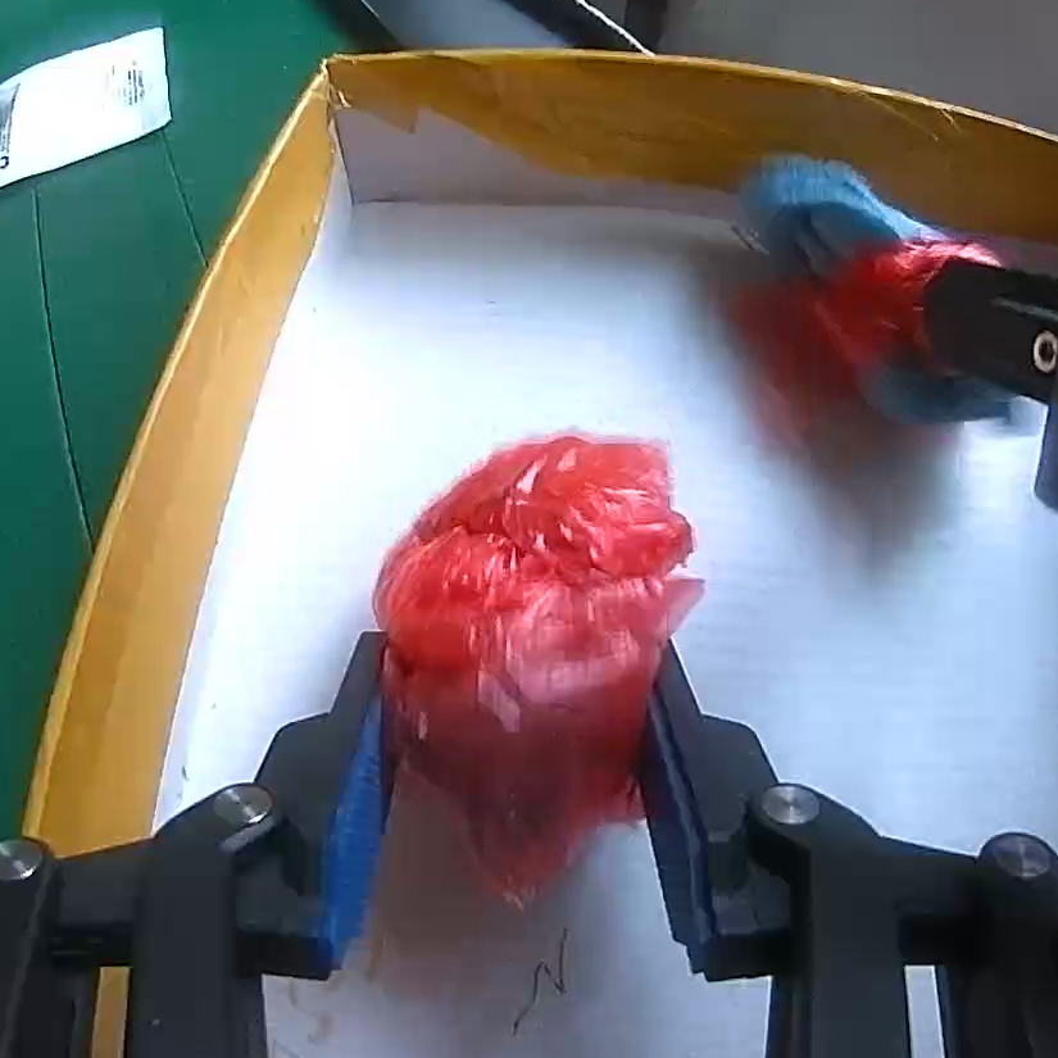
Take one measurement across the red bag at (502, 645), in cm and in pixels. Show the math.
Actual span ≈ 3.9 cm
Endpoints: (374, 605), (650, 692)
Apparent span = √((650 - 374)² + (692 - 605)²) = 289 px
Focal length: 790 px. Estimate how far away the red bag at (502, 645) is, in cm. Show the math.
Depth = focal length × actual span / apparent span = 790 × 3.9 / 289 = 10.7 cm
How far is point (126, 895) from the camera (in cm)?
6.3
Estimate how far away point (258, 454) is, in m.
0.154
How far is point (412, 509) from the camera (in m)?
0.153
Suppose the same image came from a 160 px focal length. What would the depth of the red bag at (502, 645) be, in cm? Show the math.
Depth = focal length × actual span / apparent span = 160 × 3.9 / 289 = 2.2 cm
